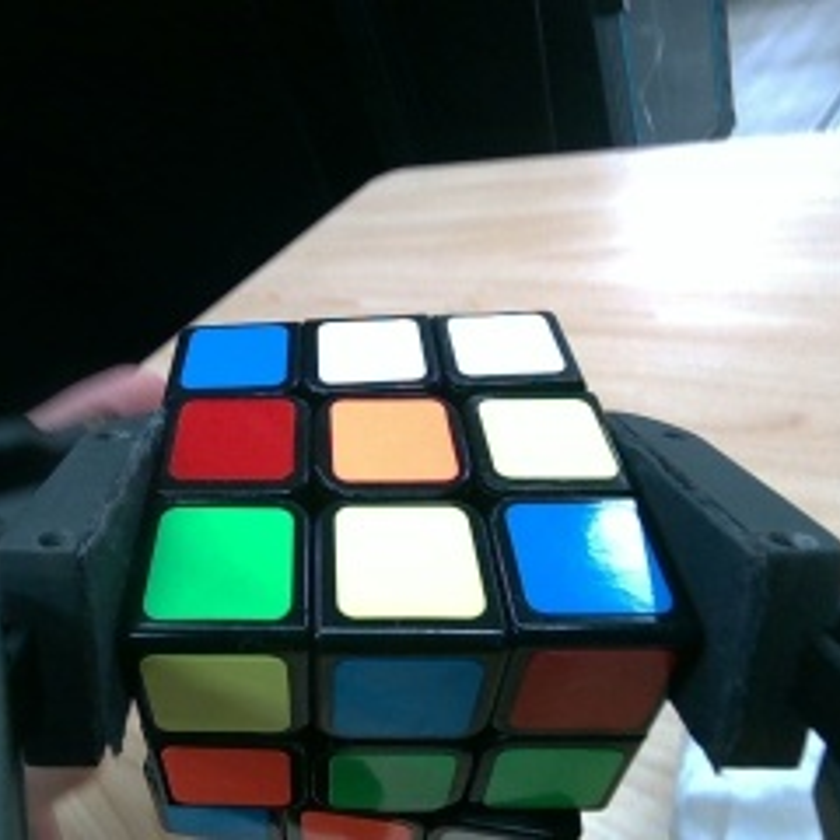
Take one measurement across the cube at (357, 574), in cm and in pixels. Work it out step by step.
Physical size ≈ 5.6 cm
Endpoints: (134, 574), (670, 574)
Size in the image = 670 - 134 = 536 px
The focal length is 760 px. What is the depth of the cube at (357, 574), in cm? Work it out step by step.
Distance = focal length · physical size / size in the image = 760 · 5.6 / 536 = 7.9 cm
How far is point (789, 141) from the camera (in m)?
0.428
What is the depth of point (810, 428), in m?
0.259
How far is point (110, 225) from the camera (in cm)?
106.5
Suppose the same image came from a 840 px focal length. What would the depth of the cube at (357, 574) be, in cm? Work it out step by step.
Distance = focal length · physical size / size in the image = 840 · 5.6 / 536 = 8.8 cm
